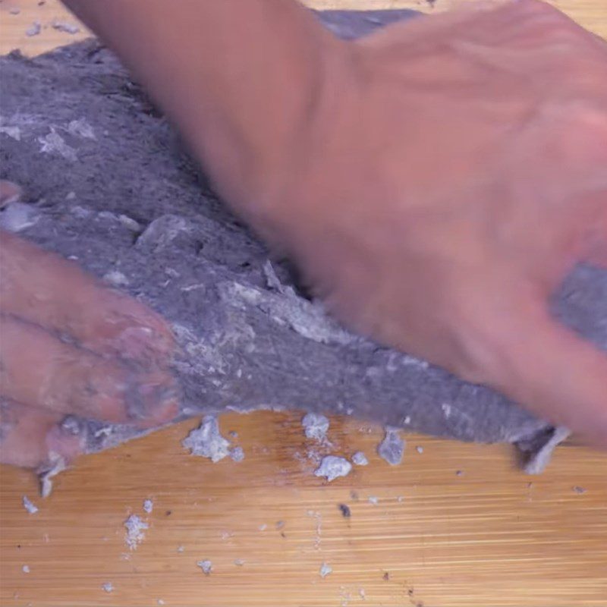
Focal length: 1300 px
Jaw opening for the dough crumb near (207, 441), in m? around 0.012 metres
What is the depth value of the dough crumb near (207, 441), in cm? around 38.0 centimetres
